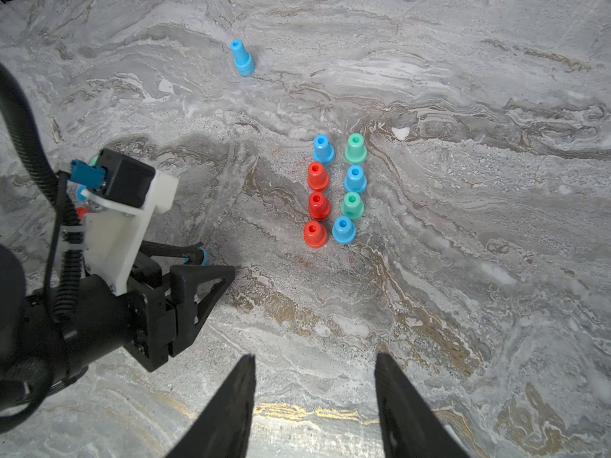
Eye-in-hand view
[request] Under 90 mm from my fingertips to the round blue plastic cap at (x=345, y=231)? Return JSON.
[reply] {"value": false}
